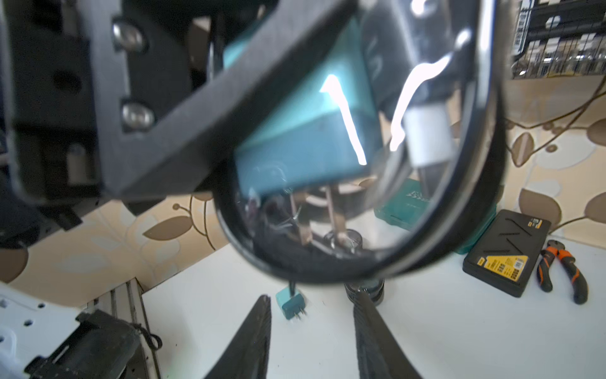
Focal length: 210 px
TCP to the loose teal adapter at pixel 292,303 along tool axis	20 cm
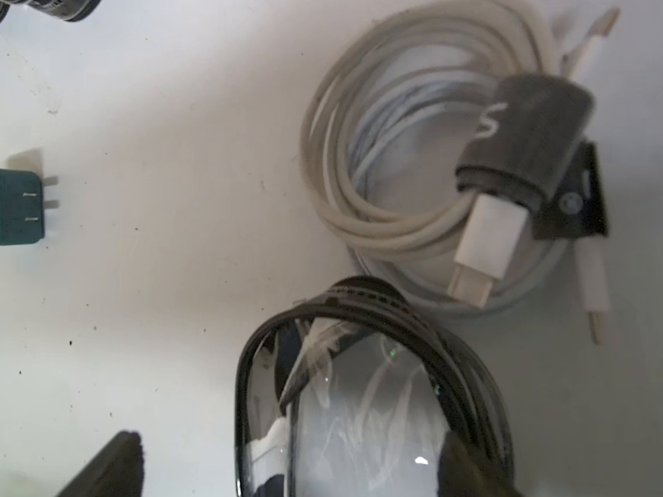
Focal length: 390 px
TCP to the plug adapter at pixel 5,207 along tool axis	14 cm
